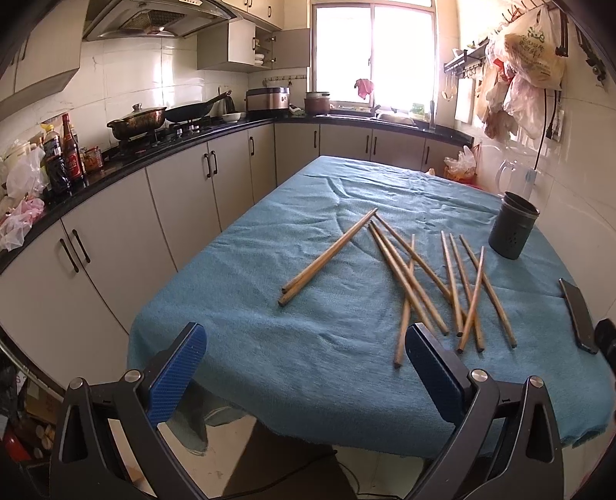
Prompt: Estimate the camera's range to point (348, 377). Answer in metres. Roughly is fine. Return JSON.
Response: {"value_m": 0.17}

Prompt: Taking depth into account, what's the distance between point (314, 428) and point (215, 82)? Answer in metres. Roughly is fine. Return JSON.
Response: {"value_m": 2.19}

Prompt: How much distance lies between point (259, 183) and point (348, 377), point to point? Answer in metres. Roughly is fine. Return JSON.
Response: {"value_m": 1.61}

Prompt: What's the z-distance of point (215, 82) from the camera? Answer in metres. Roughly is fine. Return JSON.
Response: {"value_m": 1.46}

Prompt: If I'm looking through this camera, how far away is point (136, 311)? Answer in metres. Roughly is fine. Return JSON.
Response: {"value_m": 0.78}

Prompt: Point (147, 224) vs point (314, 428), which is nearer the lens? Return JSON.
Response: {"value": "point (314, 428)"}

